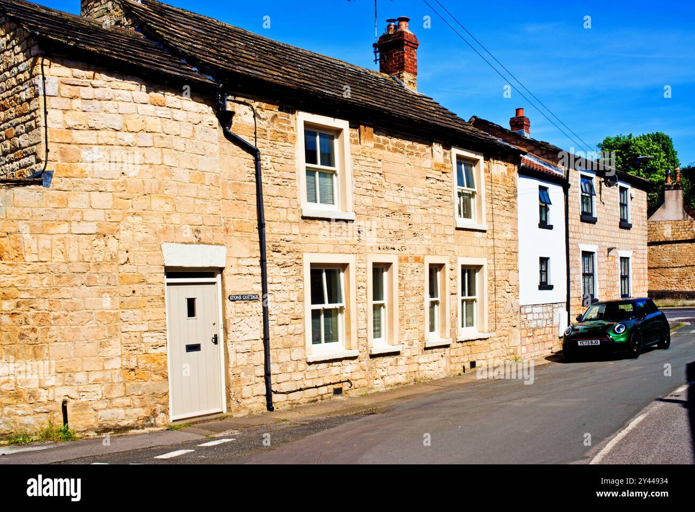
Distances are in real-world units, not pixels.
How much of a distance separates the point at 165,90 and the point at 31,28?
2.14 metres

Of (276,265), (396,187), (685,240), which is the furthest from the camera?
(685,240)

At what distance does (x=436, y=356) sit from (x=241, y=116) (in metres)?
7.79

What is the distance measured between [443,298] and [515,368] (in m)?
3.24

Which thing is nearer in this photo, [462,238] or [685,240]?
[462,238]

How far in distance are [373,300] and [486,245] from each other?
4.65 metres

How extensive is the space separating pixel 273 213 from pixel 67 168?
3.84 meters

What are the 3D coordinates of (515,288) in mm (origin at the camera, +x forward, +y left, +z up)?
(19094, -4957, -961)

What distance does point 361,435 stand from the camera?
927cm

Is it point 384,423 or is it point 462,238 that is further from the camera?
point 462,238

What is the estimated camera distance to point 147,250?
34.2ft

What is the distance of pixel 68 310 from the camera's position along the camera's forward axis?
9625mm

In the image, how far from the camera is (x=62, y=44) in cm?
966

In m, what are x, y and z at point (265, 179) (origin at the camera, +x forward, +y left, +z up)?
(12.24, 1.55, 1.45)

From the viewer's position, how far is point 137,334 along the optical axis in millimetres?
10211

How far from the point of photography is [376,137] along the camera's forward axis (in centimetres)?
1472

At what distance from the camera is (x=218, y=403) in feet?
37.4

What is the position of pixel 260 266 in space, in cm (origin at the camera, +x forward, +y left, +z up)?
(1205, 162, -19)

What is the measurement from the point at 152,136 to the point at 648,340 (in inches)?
590

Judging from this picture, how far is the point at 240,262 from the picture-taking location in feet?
38.4

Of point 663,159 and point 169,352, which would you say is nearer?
point 169,352

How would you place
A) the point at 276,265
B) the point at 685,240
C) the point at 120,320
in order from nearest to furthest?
the point at 120,320, the point at 276,265, the point at 685,240

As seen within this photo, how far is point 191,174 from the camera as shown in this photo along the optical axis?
1107 centimetres
